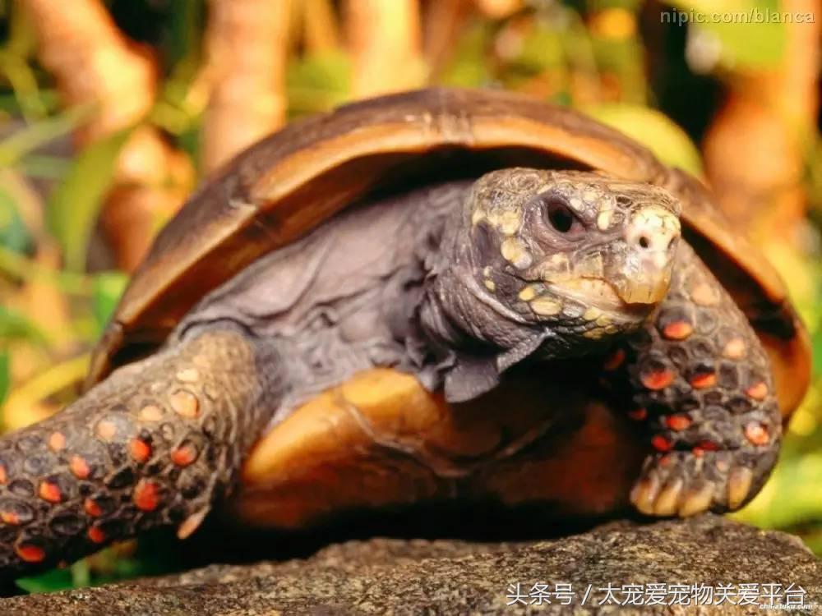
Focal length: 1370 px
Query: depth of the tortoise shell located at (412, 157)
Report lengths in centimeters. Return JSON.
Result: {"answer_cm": 39.0}
